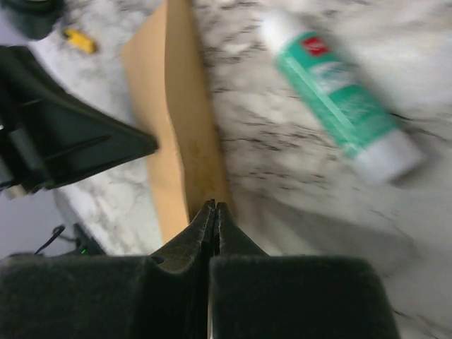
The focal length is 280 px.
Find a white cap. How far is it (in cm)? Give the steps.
Position in the image: (393, 155)
Endpoints: (375, 141), (398, 176)
Apparent size = sqrt((398 - 375)**2 + (176 - 141)**2) = 42 px
True size ~ 1.4 cm
Distance from the camera = focal length * true size / apparent size = 280 * 1.4 / 42 = 9.3 cm
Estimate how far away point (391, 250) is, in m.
0.109
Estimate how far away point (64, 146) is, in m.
0.207
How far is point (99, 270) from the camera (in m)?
0.033
